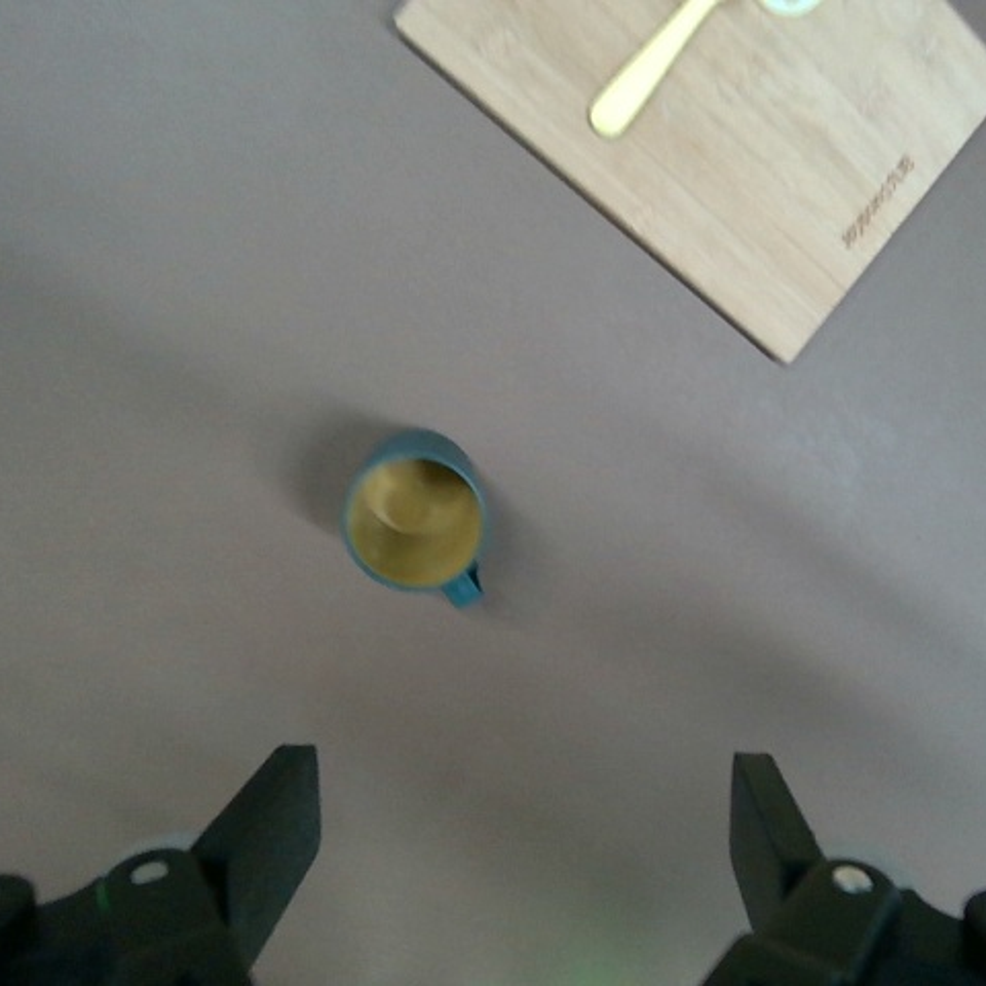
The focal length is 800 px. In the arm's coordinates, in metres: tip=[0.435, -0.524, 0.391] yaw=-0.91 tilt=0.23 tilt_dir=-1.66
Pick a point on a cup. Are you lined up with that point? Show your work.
Cup: at (415, 508)
Where the gripper would land: (461, 465)
Error right in the image ≈ -0.031 m
Error up in the image ≈ -0.037 m
Image right, in the arm's axes = (cos(yaw), sin(yaw)) = (cos(-0.91), sin(-0.91)) = (0.614, -0.790)
Image up, in the arm's axes = (-sin(yaw), cos(yaw)) = (0.790, 0.614)
Move = error right * image right + error up * image up = -0.031 * (0.614, -0.790) + (-0.037) * (0.790, 0.614) = (-0.048, 0.002) m
Target = tip + move = (0.435, -0.524) + (-0.048, 0.002) = (0.387, -0.522) m
Length of the move = sqrt((-0.048)^2 + 0.002^2) = 0.048 m
Lined up (within 0.02 m)? 0.048 >= 0.02, so no
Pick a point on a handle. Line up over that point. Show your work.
Handle: at (621, 101)
Where the gripper would land: (461, 465)
Error right in the image ≈ 0.109 m
Error up in the image ≈ 0.219 m
Image right, in the arm's axes = (cos(yaw), sin(yaw)) = (cos(-0.91), sin(-0.91)) = (0.614, -0.790)
Image up, in the arm's axes = (-sin(yaw), cos(yaw)) = (0.790, 0.614)
Move = error right * image right + error up * image up = 0.109 * (0.614, -0.790) + 0.219 * (0.790, 0.614) = (0.240, 0.048) m
Target = tip + move = (0.435, -0.524) + (0.240, 0.048) = (0.675, -0.476) m
Length of the move = sqrt(0.240^2 + 0.048^2) = 0.245 m
Lined up before the move (within 0.02 m)? 0.245 >= 0.02, so no
